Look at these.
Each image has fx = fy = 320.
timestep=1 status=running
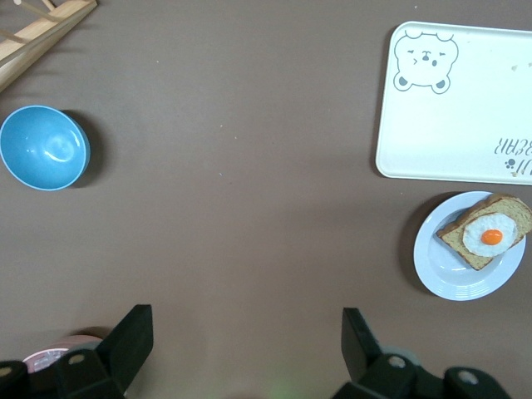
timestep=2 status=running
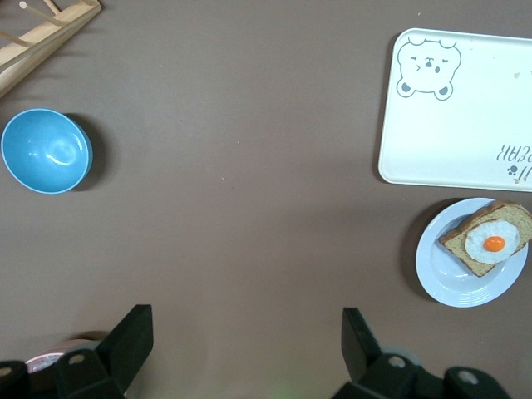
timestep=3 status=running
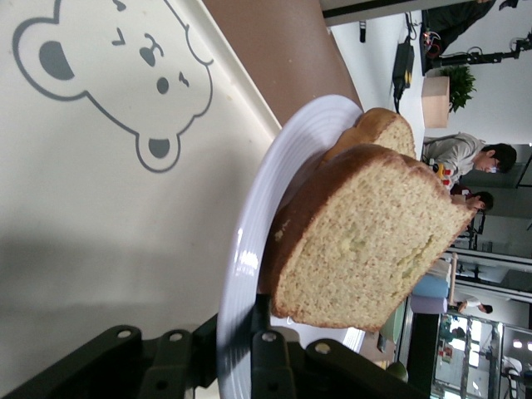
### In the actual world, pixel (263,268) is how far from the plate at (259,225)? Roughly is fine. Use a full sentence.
A straight line from pixel (263,268) to the plate at (259,225) would be 1 inch long.

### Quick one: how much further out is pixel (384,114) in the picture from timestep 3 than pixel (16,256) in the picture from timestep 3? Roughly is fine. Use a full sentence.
The depth gap between pixel (16,256) in the picture from timestep 3 and the farther pixel (384,114) in the picture from timestep 3 is 2 inches.

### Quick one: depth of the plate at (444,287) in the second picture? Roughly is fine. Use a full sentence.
The plate at (444,287) in the second picture appears at a camera distance of 25 inches.

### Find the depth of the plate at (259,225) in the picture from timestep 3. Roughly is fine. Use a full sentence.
The plate at (259,225) in the picture from timestep 3 is at a depth of 5 inches.

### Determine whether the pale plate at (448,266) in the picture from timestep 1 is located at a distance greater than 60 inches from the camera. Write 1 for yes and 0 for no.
0

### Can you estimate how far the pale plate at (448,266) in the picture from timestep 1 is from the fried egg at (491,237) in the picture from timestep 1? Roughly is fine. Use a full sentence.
The fried egg at (491,237) in the picture from timestep 1 and the pale plate at (448,266) in the picture from timestep 1 are 4 inches apart.

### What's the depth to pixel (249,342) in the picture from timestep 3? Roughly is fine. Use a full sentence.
The estimated depth of pixel (249,342) in the picture from timestep 3 from the camera is 5 inches.

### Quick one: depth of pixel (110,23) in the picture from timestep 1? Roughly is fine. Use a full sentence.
The distance from the camera to pixel (110,23) in the picture from timestep 1 is 21 inches.

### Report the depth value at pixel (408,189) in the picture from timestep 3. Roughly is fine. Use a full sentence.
The camera is separated from pixel (408,189) in the picture from timestep 3 by 6 inches.

